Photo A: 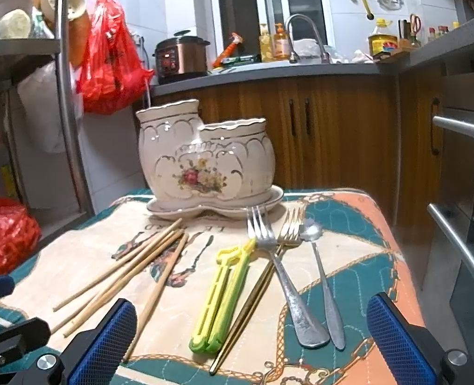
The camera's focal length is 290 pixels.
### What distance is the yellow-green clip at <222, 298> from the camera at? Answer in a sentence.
The distance between the lens and the yellow-green clip at <222, 298> is 20.0 centimeters.

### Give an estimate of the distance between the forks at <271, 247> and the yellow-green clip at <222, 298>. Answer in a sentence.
The direct distance between the forks at <271, 247> and the yellow-green clip at <222, 298> works out to 8.3 centimeters.

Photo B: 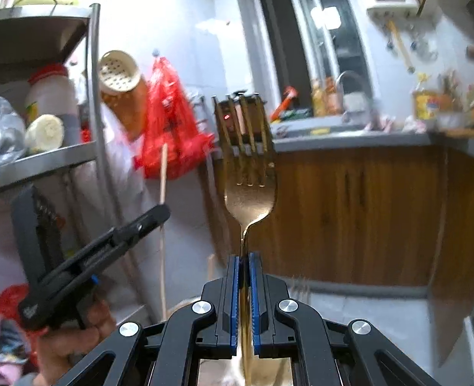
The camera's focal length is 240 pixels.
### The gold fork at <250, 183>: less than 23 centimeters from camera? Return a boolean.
true

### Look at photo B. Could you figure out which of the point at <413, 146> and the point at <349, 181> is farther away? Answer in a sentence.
Checking the point at <413, 146> against the point at <349, 181>, the farther from the camera turns out to be the point at <349, 181>.

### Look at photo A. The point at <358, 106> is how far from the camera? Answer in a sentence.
Seen from the camera, the point at <358, 106> lies at a depth of 103.3 centimeters.

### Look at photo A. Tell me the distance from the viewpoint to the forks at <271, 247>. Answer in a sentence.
Along the camera's viewing axis, the forks at <271, 247> are 26.6 centimeters out.

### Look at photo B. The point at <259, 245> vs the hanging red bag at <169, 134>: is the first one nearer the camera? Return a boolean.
false

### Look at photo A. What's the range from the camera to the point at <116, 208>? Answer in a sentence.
The distance between the lens and the point at <116, 208> is 44.8 centimeters.

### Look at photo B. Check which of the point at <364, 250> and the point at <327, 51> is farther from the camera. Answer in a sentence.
Seen from the camera, of the point at <364, 250> and the point at <327, 51> the further one is the point at <327, 51>.

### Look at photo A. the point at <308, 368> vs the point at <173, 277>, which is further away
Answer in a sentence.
Comparing how far the point at <308, 368> and the point at <173, 277> are from the camera, the farther is the point at <173, 277>.

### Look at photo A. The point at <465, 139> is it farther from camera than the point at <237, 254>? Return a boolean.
true

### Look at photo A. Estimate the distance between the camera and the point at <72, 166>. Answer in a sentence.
Along the camera's viewing axis, the point at <72, 166> is 60.5 centimeters out.

